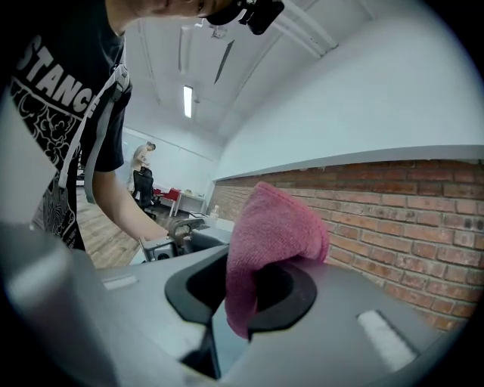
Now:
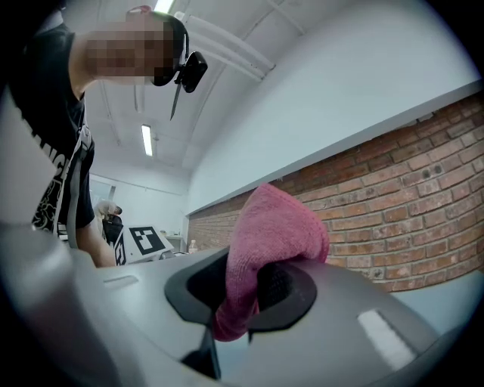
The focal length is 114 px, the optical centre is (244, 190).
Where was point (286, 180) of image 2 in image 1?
[328, 171]
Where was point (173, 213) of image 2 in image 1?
[201, 176]
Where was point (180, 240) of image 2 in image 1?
[202, 202]
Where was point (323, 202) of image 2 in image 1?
[361, 207]
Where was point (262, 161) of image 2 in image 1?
[308, 143]
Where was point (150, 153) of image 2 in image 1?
[188, 115]
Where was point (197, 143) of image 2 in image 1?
[237, 112]
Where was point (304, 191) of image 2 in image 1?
[345, 189]
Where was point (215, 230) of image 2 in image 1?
[238, 201]
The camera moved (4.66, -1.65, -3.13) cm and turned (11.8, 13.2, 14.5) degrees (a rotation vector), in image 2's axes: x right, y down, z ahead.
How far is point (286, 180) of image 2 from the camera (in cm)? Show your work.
Same point in image 1: (328, 171)
Lens distortion: too large to triangulate
Depth by eye ≈ 77.2 cm
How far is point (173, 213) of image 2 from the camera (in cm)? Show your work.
Same point in image 1: (201, 176)
Lens distortion: too large to triangulate
Depth by eye ≈ 339.3 cm
